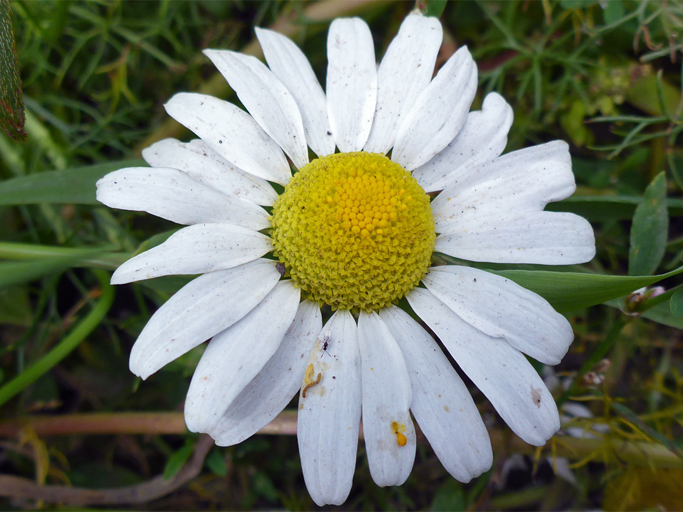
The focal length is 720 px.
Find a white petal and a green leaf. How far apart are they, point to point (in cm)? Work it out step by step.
White petal: at (331, 413), depth ≈ 5.6 cm
Green leaf: at (649, 229), depth ≈ 6.7 cm
Difference in the image plane ≈ 3.3 cm
Depth difference = 6.7 − 5.6 = 1.1 cm
Straight-line distance = √(difference in the image plane² + depth difference²) = √(3.3² + 1.1²) = 3.5 cm
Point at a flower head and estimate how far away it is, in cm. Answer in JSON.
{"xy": [353, 254], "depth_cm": 5.7}
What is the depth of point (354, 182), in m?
0.06
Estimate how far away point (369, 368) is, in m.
0.06
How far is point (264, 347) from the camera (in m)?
0.06
